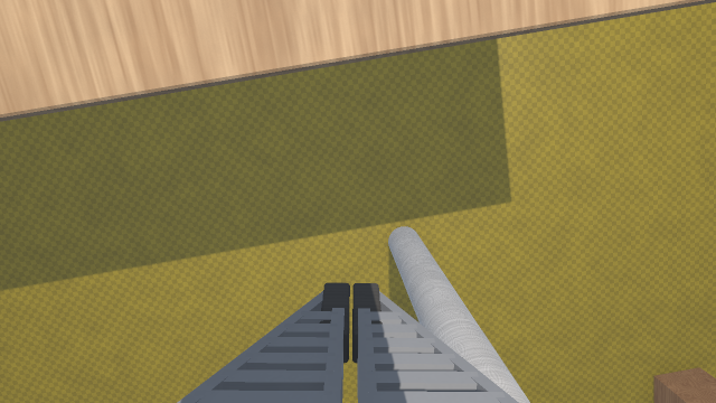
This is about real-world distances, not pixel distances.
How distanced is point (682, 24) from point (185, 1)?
4.454ft

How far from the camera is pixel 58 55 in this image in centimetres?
29.1

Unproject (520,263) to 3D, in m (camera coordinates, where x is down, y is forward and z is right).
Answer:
(0.185, 1.267, 0.485)

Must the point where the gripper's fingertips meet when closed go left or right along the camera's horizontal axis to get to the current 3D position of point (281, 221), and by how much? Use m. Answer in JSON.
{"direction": "left", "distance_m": 0.215}

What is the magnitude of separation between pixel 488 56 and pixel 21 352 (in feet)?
5.153

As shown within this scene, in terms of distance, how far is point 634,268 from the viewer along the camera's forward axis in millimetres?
1289

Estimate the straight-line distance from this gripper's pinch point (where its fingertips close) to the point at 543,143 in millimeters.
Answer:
1216

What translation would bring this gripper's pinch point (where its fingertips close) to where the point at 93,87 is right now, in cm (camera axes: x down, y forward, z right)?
(-10.4, 18.3, -18.2)

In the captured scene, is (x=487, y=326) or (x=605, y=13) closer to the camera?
(x=605, y=13)

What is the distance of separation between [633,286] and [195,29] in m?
1.440

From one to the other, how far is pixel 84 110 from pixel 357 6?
1.093 m

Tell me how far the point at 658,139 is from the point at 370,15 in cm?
124.6

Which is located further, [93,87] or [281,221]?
[281,221]

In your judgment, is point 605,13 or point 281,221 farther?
point 281,221

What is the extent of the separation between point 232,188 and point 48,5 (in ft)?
2.980

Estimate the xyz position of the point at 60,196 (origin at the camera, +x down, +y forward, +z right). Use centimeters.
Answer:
(-1.4, 115.6, -80.7)

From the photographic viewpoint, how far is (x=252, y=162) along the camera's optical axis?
1164 mm

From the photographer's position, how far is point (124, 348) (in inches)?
49.50

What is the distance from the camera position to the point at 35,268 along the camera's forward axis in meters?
1.194

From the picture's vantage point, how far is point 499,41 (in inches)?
44.57

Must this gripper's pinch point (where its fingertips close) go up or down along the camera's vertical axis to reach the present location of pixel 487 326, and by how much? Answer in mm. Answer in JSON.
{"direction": "down", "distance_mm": 357}

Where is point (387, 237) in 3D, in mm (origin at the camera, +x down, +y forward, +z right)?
(105, 1229, 86)

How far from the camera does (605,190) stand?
1233 millimetres

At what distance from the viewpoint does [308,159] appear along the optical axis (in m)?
1.170

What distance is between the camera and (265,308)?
1.254 meters
